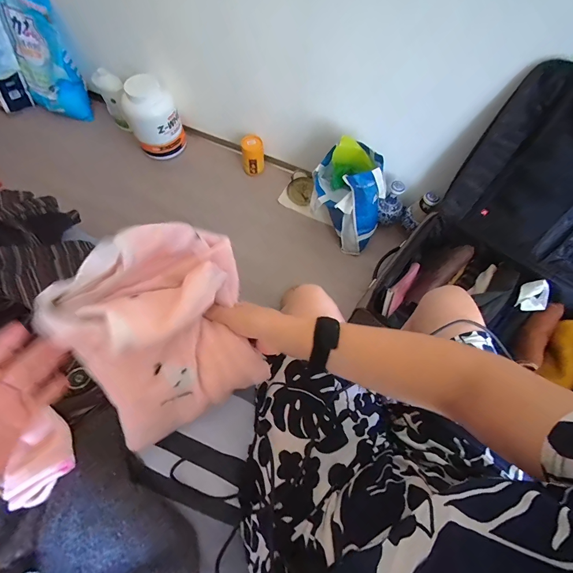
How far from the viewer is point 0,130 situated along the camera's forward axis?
142.4 cm

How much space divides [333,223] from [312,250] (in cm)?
12.7

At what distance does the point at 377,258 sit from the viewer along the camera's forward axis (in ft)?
3.84

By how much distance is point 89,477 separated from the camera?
405 mm

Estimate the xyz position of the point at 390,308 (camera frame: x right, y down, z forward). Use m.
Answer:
(0.327, 0.068, 1.008)

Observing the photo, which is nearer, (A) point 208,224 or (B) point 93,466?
(B) point 93,466

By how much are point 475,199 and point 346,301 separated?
0.52 m

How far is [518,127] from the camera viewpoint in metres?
0.80

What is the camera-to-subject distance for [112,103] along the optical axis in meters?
1.27

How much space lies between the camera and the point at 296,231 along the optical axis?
48.10 inches

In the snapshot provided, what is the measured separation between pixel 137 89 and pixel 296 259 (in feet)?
2.66

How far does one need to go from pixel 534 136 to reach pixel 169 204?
3.891 ft

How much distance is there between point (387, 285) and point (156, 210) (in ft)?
3.02

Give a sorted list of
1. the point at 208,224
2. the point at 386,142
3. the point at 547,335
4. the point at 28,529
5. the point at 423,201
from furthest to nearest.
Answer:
the point at 386,142 → the point at 208,224 → the point at 423,201 → the point at 547,335 → the point at 28,529

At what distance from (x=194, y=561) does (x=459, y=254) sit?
101.5 centimetres

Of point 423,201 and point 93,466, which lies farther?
point 423,201

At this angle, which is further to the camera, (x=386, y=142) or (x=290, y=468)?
(x=386, y=142)

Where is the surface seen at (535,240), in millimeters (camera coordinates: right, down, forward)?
(739, -138, 952)

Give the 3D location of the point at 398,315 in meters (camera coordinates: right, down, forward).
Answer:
(0.383, 0.097, 1.094)

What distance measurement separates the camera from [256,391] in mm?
515

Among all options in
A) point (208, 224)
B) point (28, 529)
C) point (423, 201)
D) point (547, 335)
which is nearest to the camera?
point (28, 529)

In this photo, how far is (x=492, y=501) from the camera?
22.3 centimetres

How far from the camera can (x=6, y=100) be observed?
4.315ft
